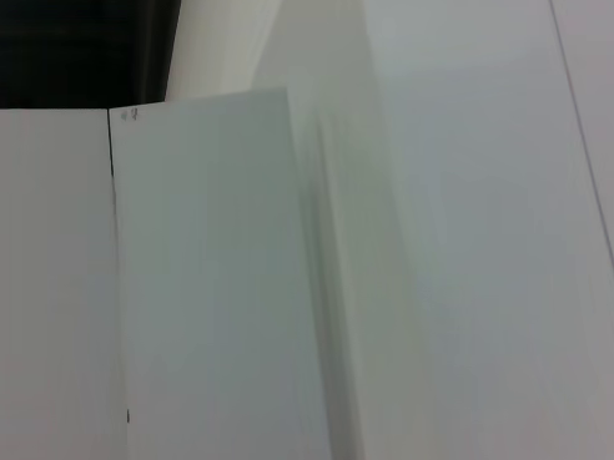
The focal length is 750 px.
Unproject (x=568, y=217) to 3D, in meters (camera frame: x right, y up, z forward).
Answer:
(0.231, 0.011, 0.677)

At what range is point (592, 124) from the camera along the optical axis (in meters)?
0.647

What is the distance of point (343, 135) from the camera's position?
1309 millimetres

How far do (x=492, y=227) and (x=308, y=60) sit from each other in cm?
80.6

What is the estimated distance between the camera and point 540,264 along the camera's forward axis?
0.717m

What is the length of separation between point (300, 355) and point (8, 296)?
0.562 meters

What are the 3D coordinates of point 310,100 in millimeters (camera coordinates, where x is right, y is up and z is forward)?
(6, 255, 1495)

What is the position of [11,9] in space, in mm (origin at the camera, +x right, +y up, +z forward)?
(-1549, 1158, 4022)

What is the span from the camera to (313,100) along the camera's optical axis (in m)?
1.478

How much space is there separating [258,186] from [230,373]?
0.369 metres

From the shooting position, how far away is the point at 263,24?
6.068 ft

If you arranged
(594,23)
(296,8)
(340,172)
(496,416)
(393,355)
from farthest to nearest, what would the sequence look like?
(296,8), (340,172), (393,355), (496,416), (594,23)

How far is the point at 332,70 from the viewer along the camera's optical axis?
1368mm

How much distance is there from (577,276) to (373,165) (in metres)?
0.533

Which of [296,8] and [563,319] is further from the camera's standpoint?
[296,8]

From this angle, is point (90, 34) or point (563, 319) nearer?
point (563, 319)

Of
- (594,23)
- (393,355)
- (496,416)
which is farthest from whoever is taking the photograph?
(393,355)

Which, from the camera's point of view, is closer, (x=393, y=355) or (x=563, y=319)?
(x=563, y=319)

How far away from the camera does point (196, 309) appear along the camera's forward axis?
1414 mm

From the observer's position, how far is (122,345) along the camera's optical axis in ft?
4.606

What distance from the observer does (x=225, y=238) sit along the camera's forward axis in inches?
57.24

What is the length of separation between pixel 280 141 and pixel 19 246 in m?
0.543

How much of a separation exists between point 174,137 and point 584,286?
1.035m
